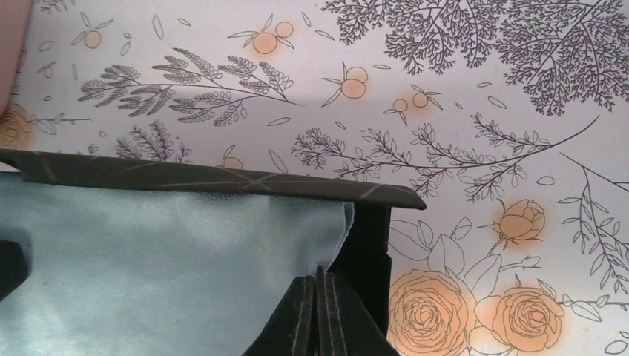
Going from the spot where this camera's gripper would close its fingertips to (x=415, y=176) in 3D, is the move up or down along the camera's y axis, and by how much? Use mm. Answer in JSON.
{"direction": "up", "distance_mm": 36}

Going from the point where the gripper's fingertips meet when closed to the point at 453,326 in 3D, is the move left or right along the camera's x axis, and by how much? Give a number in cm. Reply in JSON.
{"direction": "right", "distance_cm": 5.6}

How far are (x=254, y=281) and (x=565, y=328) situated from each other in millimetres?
128

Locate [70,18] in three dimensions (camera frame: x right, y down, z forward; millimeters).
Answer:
(-125, -83, 161)

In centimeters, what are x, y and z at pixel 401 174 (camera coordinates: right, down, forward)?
(3.8, -0.3, 14.0)

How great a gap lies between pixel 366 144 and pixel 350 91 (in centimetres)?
2.5

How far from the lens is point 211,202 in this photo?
106 mm

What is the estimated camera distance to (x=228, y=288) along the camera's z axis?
109 mm

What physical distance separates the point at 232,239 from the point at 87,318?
62 millimetres

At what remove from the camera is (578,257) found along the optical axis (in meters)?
0.130

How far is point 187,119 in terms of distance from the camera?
0.495ft

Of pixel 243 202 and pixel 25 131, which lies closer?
pixel 243 202

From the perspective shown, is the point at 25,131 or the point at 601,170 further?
the point at 25,131

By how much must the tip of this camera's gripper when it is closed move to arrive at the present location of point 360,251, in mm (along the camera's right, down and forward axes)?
(16, -6, 32)

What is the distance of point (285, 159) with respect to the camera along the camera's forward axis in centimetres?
14.5

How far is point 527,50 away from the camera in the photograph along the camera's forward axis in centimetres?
13.9

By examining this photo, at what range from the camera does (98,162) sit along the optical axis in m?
0.094

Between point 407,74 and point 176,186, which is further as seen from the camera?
point 407,74

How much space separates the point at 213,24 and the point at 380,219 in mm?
121

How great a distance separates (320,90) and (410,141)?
0.047 meters

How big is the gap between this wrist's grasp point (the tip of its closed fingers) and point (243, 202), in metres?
0.038

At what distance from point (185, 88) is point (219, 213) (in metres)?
0.078

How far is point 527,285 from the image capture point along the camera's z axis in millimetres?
132

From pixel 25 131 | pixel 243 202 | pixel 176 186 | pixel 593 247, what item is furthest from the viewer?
pixel 25 131

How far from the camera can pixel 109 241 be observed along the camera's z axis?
0.115 metres

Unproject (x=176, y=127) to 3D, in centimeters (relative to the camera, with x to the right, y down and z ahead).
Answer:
(-6.6, -2.6, 15.1)

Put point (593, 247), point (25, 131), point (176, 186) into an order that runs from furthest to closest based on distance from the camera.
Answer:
point (25, 131), point (593, 247), point (176, 186)
